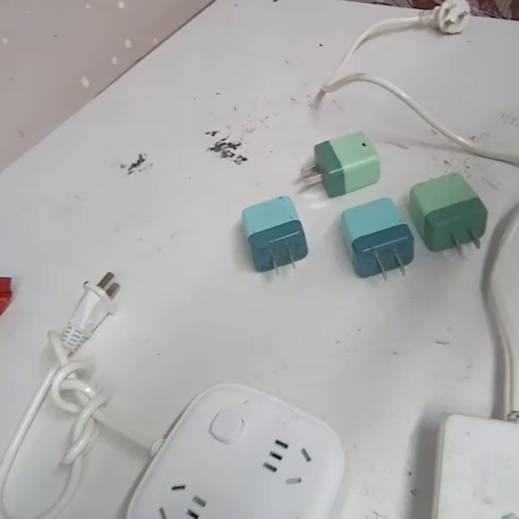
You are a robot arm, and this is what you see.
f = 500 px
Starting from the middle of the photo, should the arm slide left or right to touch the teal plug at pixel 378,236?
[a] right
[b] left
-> [a] right
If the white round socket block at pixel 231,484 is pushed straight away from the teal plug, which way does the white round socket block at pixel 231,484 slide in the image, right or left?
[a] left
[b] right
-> [a] left
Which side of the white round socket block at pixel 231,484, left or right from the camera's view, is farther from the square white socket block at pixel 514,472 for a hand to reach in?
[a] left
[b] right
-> [a] left
